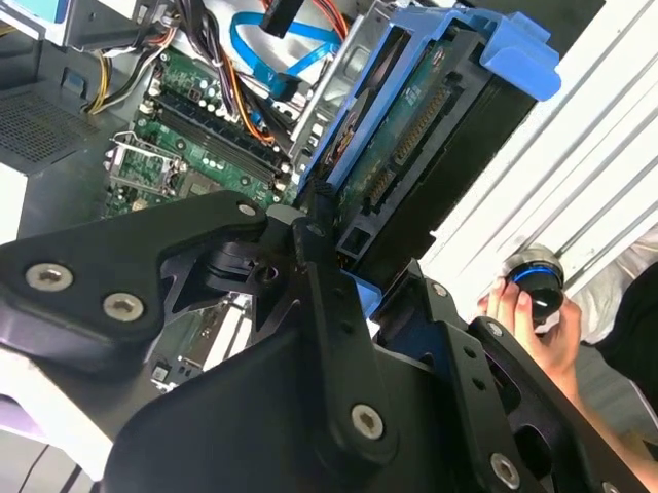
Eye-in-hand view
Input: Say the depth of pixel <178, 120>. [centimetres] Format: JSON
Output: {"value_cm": 40.3}
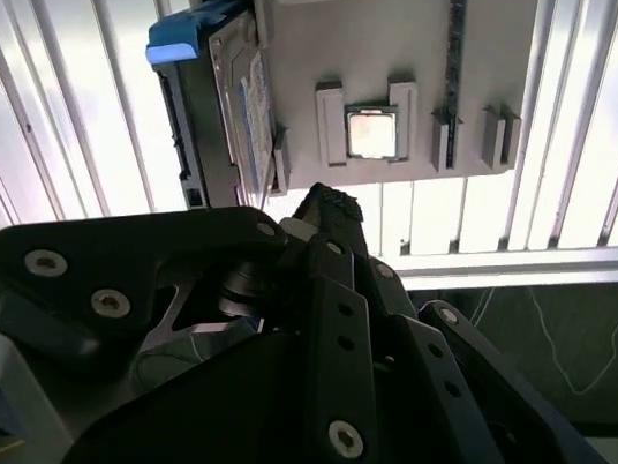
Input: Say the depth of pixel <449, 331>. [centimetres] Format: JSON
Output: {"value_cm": 11.2}
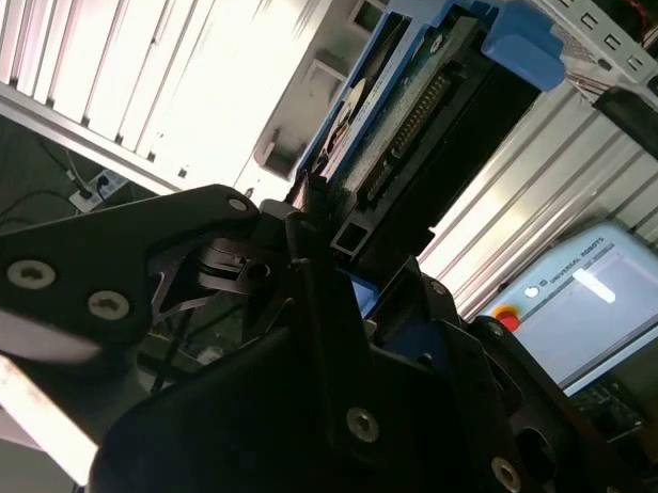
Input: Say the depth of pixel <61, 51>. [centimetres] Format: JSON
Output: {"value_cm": 43.8}
